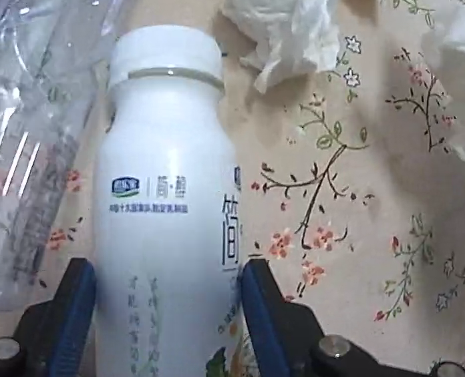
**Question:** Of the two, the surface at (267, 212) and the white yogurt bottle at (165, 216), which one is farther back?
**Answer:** the surface at (267, 212)

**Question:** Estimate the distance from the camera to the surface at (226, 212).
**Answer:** 12.0 centimetres

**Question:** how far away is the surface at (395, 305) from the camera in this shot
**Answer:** 18.2 centimetres

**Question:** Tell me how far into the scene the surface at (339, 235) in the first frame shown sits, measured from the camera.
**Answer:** 17.5 centimetres

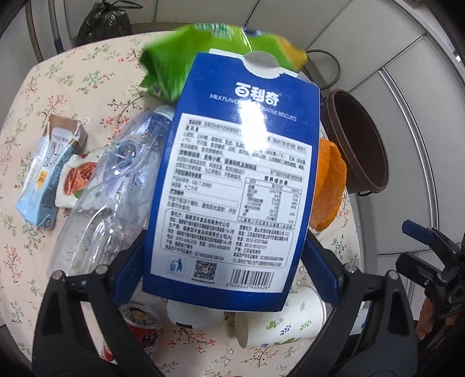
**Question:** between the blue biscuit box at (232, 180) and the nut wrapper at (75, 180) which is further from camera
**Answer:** the nut wrapper

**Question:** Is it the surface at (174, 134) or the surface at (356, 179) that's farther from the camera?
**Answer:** the surface at (356, 179)

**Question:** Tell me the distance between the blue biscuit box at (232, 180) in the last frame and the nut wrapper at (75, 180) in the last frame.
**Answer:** 14.4 centimetres

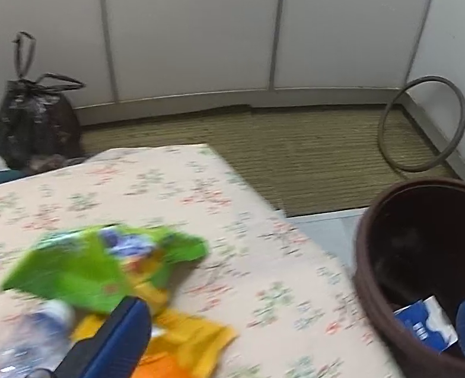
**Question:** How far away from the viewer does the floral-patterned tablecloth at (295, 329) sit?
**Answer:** 30.9 centimetres

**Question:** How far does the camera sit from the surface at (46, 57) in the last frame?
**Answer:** 76.2 centimetres

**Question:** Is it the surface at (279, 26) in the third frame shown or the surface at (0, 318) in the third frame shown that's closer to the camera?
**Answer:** the surface at (0, 318) in the third frame shown

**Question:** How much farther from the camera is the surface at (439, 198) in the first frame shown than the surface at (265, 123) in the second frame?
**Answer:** 9.9 centimetres

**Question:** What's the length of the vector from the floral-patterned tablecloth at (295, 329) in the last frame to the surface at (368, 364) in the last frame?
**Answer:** 7.3 centimetres

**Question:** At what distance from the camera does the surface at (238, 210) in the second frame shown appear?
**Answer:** 9.0 centimetres

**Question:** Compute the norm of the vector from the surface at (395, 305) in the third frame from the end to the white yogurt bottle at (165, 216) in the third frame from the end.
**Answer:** 13.1 centimetres

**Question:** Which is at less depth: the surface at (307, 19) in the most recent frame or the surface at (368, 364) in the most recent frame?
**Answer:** the surface at (368, 364) in the most recent frame

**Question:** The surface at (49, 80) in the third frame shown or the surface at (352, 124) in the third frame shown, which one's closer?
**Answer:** the surface at (49, 80) in the third frame shown

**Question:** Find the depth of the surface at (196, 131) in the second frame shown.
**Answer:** 9.1 centimetres

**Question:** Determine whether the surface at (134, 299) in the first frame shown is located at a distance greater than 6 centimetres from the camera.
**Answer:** yes

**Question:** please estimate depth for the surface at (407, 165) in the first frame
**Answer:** 18.9 centimetres

